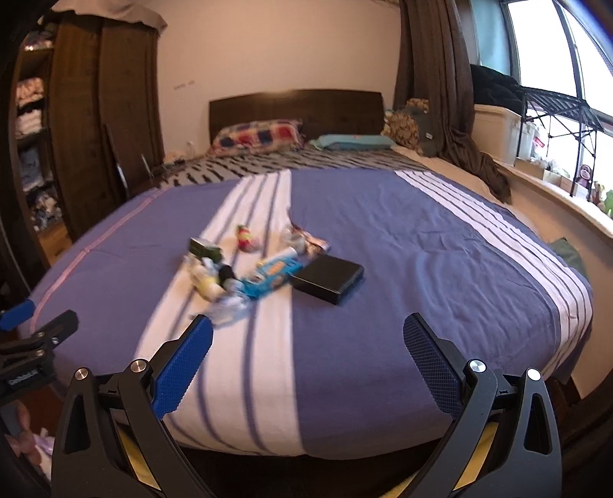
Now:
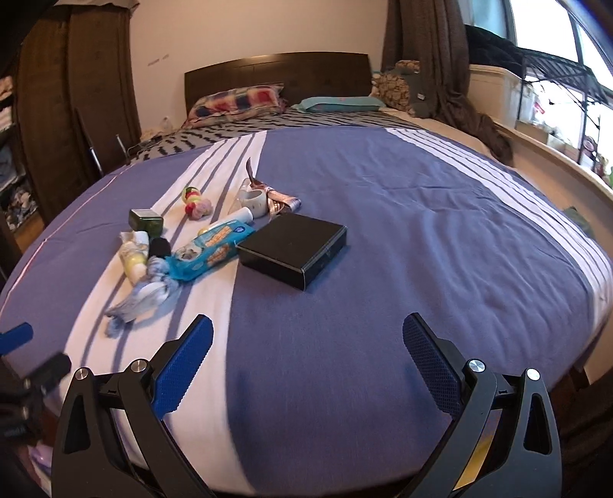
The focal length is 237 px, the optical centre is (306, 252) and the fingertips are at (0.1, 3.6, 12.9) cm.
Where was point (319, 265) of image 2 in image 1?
[348, 289]
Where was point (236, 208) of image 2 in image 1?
[283, 247]
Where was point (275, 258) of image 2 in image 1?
[318, 284]
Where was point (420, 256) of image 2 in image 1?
[411, 286]
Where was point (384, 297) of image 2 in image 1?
[387, 311]
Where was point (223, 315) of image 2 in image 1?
[287, 319]
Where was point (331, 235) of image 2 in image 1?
[354, 271]
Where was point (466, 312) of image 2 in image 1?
[440, 322]
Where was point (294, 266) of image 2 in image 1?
[332, 289]
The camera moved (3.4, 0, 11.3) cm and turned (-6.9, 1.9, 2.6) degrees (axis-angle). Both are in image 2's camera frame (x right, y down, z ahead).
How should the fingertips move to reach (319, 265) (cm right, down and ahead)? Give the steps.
In image 1: (348, 289)
Lens distortion: too large to triangulate
Depth ≈ 18.6 cm
Right of the camera = (x - centre x) × depth / focal length = (319 - 306) × 18.6 / 237 = 1.0 cm
Down from the camera = (y - centre y) × depth / focal length = (265 - 252) × 18.6 / 237 = 1.0 cm
From the fingertips = (right, down, depth) - fingertips = (1.0, 1.0, 18.6) - (0.1, 3.6, 12.9) = (0.9, -2.6, 5.7) cm
Between the fingers? no
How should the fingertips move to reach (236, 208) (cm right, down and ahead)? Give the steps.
In image 1: (283, 247)
Lens distortion: too large to triangulate
Depth ≈ 30.4 cm
Right of the camera ≈ -9.3 cm
Down from the camera ≈ -5.8 cm
From the fingertips = (right, down, depth) - fingertips = (-9.3, -5.8, 30.4) - (0.1, 3.6, 12.9) = (-9.4, -9.4, 17.5) cm
Between the fingers? no
